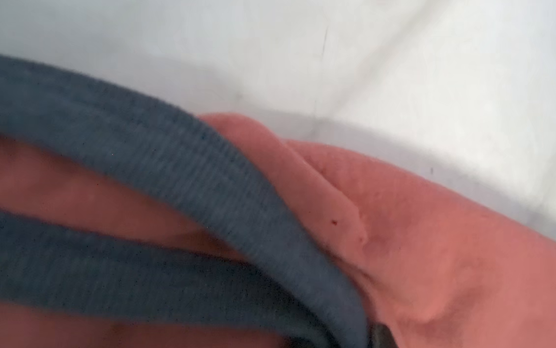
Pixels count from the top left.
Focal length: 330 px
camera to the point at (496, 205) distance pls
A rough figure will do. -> 11 cm
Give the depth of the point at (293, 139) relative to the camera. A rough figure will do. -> 9 cm
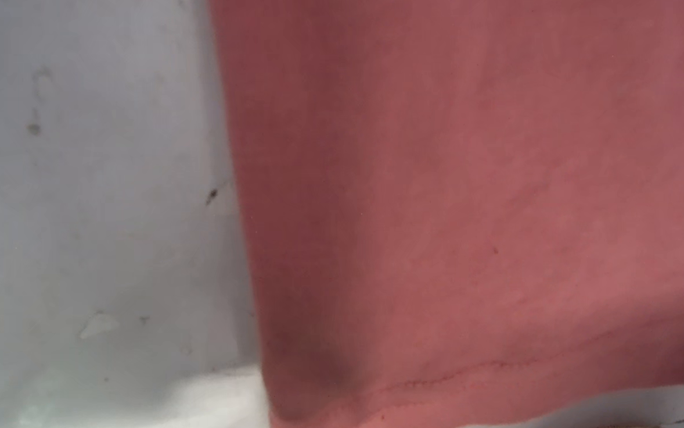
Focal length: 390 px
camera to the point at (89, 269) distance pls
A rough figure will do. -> 8 cm
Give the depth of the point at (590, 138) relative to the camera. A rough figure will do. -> 9 cm
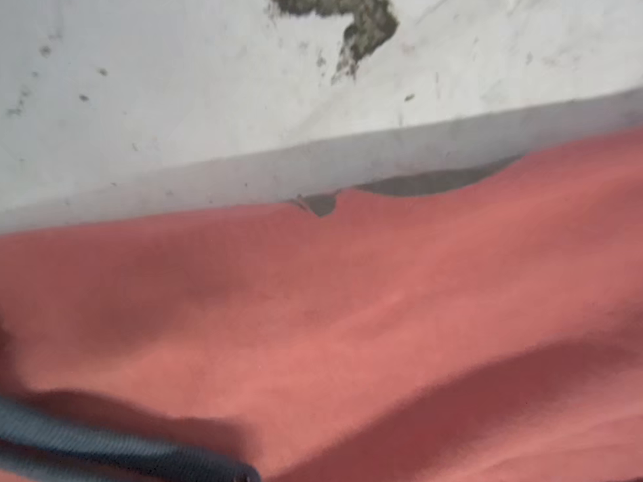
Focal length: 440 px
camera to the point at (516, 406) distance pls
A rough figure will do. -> 14 cm
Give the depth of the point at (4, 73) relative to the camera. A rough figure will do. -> 10 cm
